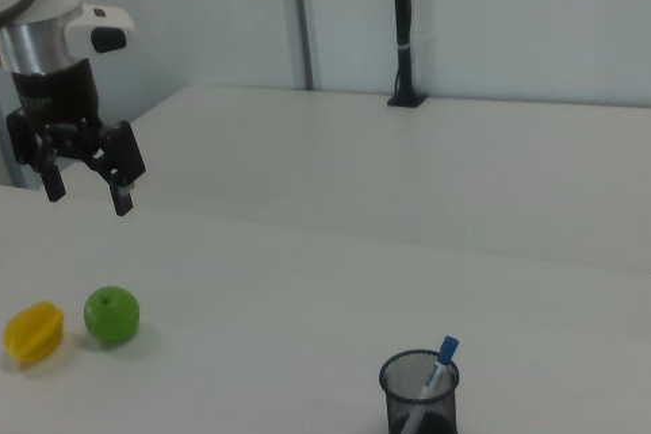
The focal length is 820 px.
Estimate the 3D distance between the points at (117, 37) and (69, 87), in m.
0.07
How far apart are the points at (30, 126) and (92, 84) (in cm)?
9.6
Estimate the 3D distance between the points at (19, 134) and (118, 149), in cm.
12.9
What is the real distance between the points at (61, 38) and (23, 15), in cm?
3.9
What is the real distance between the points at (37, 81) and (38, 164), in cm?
12.3
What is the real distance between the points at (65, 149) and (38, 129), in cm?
3.5
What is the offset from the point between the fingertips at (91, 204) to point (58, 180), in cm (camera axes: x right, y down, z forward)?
-3.8, -2.8, 1.0
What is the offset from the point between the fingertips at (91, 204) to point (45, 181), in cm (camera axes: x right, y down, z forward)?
-4.9, -2.5, -0.5
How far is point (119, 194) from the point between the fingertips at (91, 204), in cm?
5.8
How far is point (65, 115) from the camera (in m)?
0.80
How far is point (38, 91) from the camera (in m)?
0.78
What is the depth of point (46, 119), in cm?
79.8
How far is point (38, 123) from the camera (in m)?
0.80
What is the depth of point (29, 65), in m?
0.76
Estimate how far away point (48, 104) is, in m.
0.79
